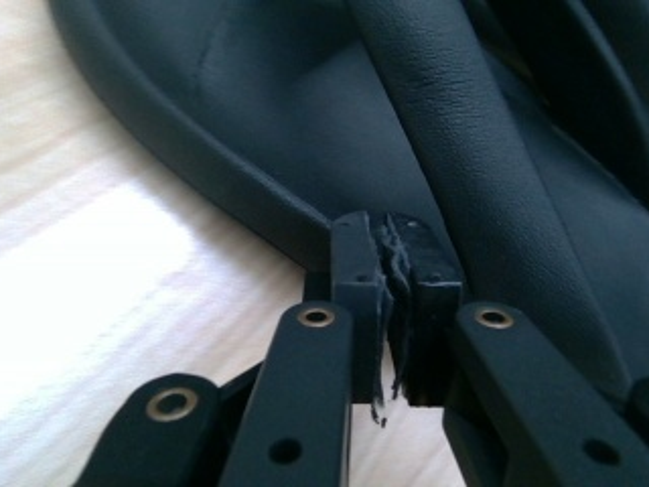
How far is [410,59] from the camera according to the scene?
0.287 ft

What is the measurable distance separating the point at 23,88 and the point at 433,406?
133 mm

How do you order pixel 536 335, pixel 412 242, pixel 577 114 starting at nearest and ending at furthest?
1. pixel 536 335
2. pixel 412 242
3. pixel 577 114

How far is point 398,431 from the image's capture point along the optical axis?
124 millimetres

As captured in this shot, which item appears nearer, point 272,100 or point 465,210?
point 465,210

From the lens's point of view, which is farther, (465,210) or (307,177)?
(307,177)

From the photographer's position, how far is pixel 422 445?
0.12 m

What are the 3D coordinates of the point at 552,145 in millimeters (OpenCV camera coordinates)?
(99, -42, 188)

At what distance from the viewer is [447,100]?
88 millimetres

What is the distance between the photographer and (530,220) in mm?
89

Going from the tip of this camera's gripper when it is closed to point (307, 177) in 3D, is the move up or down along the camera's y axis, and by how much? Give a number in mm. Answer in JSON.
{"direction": "up", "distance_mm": 19}

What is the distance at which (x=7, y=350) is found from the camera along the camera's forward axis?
0.10 metres

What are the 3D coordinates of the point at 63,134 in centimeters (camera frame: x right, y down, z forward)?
(-7.1, -3.0, 12.1)

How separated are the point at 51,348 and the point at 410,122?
0.10 meters

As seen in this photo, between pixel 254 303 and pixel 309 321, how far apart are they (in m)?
0.05

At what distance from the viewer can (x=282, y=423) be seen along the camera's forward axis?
0.05 m

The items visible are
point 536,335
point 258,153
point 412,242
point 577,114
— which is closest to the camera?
point 536,335

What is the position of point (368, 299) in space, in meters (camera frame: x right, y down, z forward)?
(0.008, 0.010, 0.077)

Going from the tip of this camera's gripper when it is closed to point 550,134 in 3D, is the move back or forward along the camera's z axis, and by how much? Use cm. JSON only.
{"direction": "forward", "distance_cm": 7.9}

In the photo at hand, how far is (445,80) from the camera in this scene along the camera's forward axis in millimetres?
87

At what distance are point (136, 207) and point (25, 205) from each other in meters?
0.03

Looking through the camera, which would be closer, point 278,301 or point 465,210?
point 465,210

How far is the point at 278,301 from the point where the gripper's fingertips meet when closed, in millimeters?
32

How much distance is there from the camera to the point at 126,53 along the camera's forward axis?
0.10 metres

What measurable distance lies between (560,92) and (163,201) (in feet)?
0.55

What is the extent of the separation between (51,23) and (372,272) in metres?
0.13

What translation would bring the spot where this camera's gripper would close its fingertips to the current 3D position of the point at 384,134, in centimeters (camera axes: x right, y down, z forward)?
(0.7, -3.6, 2.6)
